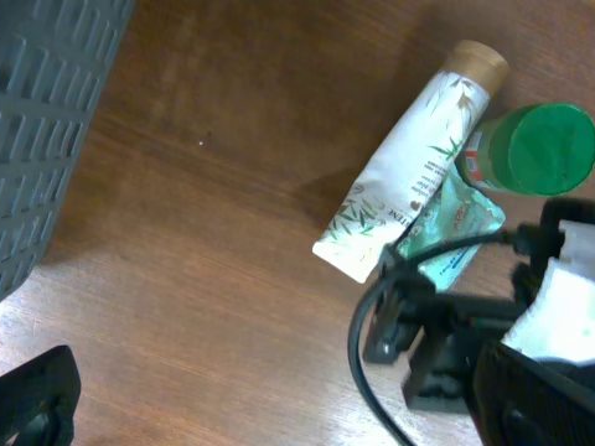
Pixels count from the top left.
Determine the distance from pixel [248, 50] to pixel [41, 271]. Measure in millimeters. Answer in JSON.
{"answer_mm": 272}
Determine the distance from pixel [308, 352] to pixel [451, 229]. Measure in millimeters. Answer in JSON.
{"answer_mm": 174}
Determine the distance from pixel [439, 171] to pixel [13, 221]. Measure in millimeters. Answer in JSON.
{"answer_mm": 310}
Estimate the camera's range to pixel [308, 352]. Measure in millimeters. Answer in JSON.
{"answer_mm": 386}
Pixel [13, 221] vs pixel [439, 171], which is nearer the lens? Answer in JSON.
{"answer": "pixel [13, 221]"}
